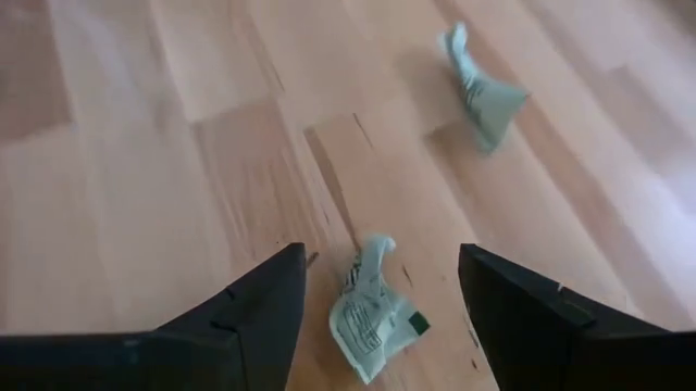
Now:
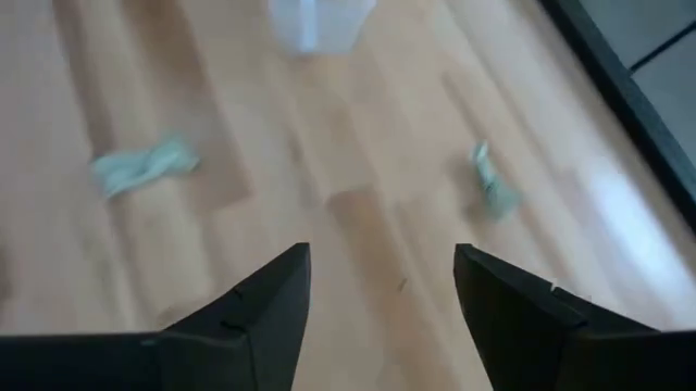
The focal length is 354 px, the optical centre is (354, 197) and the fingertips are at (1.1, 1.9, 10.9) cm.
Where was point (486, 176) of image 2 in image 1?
[467, 70]
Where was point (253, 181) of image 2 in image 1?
[75, 105]
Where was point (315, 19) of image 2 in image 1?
out of view
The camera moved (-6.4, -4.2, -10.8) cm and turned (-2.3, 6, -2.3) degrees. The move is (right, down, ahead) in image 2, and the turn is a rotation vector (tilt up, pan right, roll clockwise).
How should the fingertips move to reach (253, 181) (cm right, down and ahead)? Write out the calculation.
In image 1: (75, 105)
Lens distortion: small
With the camera's turn undone = (75, 105) rotated by (2.3, -6, 2.3) degrees = (10, 67)
Parallax in x = 10 - 253 = -243 px
Pixels from centre = 10 - 354 = -344 px
Depth = (focal length * move right - pixels from centre * move ahead) / parallax = (354 * (-6.4) - (-344) * (-10.8)) / (-243) = (-2265.6 - 3715.2) / (-243) = -5980.8 / (-243) = 24.6 cm
Right of the camera = (x - centre x) * depth / focal length = (253 - 354) * 24.6 / 354 = -7.0 cm
Down from the camera = (y - centre y) * depth / focal length = (181 - 197) * 24.6 / 354 = -1.1 cm
From the fingertips = (right, down, depth) - fingertips = (-7.0, -1.1, 24.6) - (1.1, 1.9, 10.9) = (-8.1, -3.0, 13.7) cm
Between the fingers? no
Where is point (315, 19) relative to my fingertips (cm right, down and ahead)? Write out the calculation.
In image 1: out of view, so can't triangulate
Depth by eye ~ 24.5 cm
Right of the camera = (x - centre x) * depth / focal length = (315 - 354) * 24.5 / 354 = -2.7 cm
Down from the camera = (y - centre y) * depth / focal length = (19 - 197) * 24.5 / 354 = -12.3 cm
From the fingertips = (right, down, depth) - fingertips = (-2.7, -12.3, 24.5) - (1.1, 1.9, 10.9) = (-3.8, -14.2, 13.6) cm
Between the fingers? no
